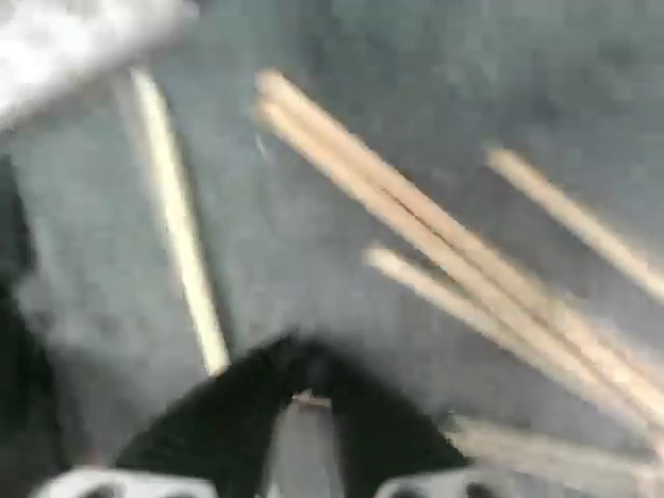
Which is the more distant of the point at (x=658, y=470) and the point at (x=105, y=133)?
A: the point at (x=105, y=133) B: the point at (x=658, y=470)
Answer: B
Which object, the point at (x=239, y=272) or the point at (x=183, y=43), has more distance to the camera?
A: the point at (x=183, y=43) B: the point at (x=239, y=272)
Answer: B
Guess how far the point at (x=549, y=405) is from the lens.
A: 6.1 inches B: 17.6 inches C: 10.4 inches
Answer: A
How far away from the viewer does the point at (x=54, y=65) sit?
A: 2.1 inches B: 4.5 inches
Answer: B
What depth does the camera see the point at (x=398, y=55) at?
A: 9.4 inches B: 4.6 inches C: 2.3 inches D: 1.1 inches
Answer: B
